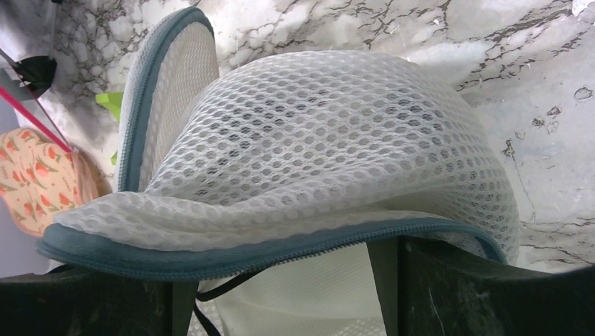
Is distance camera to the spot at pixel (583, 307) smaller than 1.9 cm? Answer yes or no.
No.
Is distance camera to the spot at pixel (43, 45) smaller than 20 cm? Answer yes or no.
No.
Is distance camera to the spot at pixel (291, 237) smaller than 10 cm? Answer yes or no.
Yes.
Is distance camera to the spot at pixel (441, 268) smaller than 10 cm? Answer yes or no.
Yes.
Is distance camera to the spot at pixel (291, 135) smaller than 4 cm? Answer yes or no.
No.
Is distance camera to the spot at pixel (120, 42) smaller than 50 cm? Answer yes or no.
Yes.
